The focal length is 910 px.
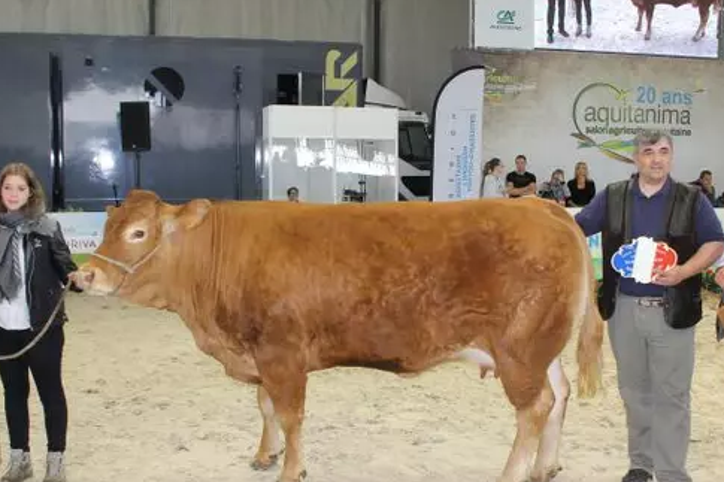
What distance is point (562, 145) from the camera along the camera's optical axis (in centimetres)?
1585

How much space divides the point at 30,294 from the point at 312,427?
1.95m

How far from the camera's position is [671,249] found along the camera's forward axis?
378 centimetres

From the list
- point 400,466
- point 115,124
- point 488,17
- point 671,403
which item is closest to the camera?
point 671,403

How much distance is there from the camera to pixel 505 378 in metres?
4.08

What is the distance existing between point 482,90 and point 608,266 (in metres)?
10.1

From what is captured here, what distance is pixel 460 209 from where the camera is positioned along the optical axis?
13.7ft

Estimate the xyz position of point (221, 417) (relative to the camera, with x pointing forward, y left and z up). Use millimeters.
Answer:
(5564, 858, -1078)

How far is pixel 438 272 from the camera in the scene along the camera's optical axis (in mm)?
4031

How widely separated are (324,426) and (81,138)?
23.0ft

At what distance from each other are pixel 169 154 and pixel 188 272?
736cm

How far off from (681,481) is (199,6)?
14693 millimetres

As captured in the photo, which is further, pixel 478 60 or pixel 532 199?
pixel 478 60

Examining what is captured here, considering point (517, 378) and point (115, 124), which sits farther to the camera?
point (115, 124)

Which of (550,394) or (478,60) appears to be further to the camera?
(478,60)

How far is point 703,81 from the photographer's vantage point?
16658mm

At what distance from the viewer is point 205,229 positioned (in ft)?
14.0

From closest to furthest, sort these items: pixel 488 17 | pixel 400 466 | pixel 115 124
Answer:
pixel 400 466 < pixel 115 124 < pixel 488 17

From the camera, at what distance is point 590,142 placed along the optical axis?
52.8 ft

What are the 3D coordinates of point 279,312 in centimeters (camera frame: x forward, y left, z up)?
(405, 36, -32)

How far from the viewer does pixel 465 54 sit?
571 inches

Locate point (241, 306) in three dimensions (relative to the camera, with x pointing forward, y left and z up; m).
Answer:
(4.10, 0.54, -0.30)

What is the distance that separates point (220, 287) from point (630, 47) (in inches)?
507
